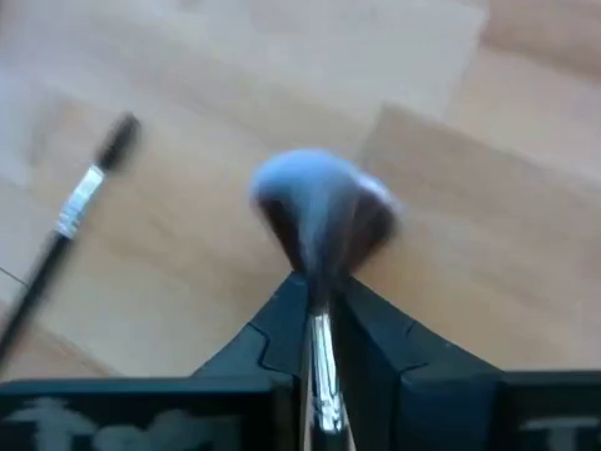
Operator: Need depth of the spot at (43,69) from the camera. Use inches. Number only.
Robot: 6.6
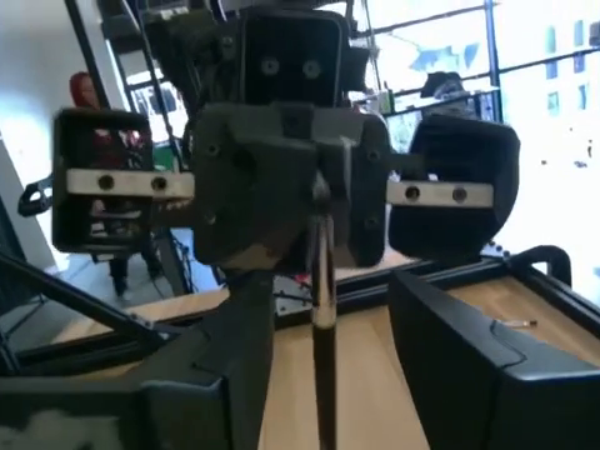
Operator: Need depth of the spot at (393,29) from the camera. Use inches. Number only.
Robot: 158.3
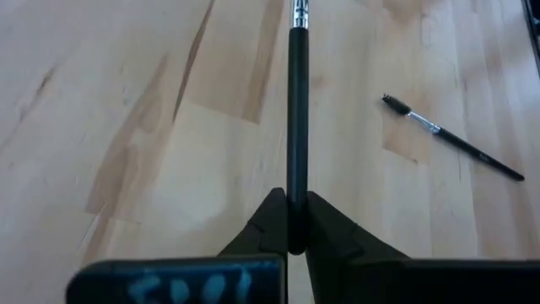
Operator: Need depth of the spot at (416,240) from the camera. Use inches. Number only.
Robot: 6.9
